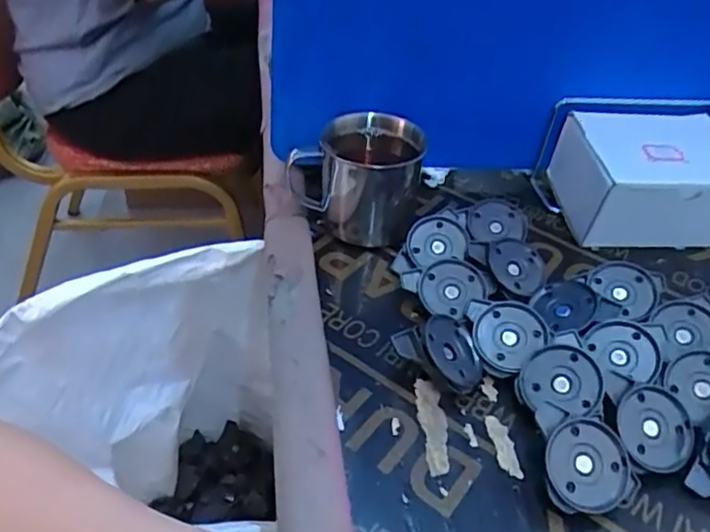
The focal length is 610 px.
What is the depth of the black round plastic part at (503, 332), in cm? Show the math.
Edge pixels: (472, 337), (550, 337)
Physical size ≈ 4.6 cm
Apparent size = 550 - 472 = 78 px
Distance from the camera = focal length * physical size / apparent size = 610 * 4.6 / 78 = 36.0 cm
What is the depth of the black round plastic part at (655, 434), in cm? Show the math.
Edge pixels: (656, 386), (656, 473)
Physical size ≈ 4.5 cm
Apparent size = 473 - 386 = 87 px
Distance from the camera = focal length * physical size / apparent size = 610 * 4.5 / 87 = 31.6 cm
